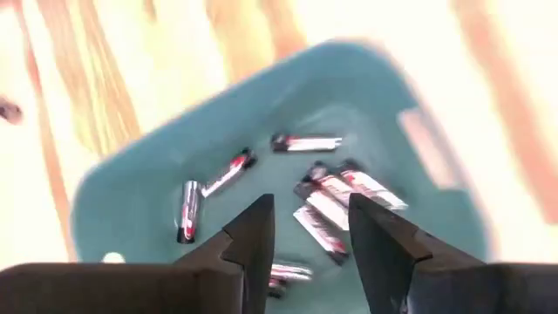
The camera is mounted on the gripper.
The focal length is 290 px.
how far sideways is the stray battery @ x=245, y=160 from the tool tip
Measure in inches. Best guess: 1.5 in left.
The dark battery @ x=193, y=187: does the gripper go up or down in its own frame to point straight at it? In the gripper's own frame, pointing straight at the dark battery @ x=193, y=187 requires the gripper to move down.
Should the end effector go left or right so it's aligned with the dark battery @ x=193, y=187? I'm going with left.
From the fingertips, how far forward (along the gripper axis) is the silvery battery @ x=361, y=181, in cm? Looks like 8.3 cm.
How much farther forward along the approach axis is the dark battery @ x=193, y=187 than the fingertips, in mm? 103 mm from the fingertips.
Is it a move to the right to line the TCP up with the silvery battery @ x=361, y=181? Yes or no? Yes.
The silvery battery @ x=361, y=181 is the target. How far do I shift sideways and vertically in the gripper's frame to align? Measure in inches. The gripper should go 1.7 in right and 1.1 in down.
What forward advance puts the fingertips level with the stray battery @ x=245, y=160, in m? 0.105 m more.
